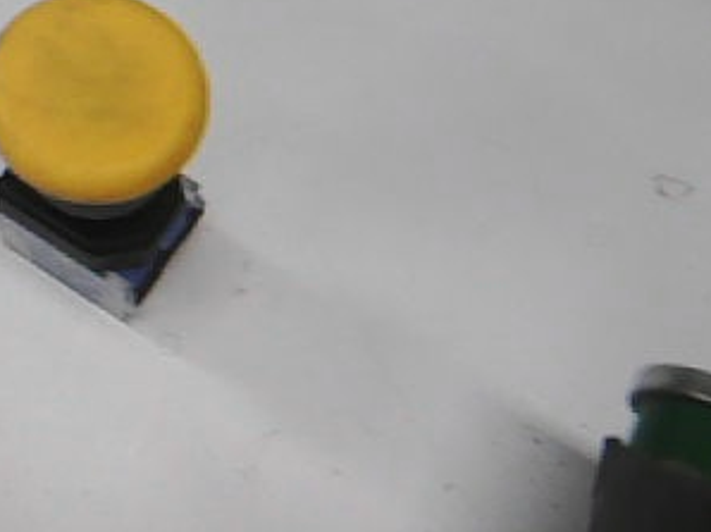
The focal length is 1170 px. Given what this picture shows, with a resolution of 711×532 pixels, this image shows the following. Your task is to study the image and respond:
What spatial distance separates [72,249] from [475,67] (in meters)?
0.116

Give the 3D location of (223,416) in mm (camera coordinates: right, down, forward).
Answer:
(-28, 33, 251)

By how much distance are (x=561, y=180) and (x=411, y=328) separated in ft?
0.176

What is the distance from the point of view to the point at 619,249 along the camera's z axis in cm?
28.4

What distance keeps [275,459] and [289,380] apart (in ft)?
0.058

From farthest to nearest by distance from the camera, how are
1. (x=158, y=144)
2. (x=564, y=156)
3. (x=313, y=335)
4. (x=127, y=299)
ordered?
(x=564, y=156) > (x=313, y=335) > (x=127, y=299) > (x=158, y=144)

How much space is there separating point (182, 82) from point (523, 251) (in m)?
0.112

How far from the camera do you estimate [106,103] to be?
18.9 centimetres

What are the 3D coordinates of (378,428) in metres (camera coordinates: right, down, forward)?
(0.005, 0.035, 0.257)

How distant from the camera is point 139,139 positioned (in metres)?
0.188

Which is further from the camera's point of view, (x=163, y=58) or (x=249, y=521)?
(x=249, y=521)

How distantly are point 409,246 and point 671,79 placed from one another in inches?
3.24

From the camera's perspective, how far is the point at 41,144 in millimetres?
185

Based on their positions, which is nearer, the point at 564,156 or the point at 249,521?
the point at 249,521

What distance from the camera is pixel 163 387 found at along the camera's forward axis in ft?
0.821

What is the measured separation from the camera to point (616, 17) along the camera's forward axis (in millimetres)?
305

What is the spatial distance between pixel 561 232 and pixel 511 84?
0.039 meters

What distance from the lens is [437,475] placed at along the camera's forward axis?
0.840 feet

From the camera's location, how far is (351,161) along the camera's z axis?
0.909 ft

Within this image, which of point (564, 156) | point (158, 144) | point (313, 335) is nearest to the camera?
point (158, 144)

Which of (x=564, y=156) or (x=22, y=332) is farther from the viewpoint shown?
(x=564, y=156)

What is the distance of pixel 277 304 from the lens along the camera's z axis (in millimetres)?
261

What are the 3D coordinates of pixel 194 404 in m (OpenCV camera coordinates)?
(-0.035, 0.030, 0.251)
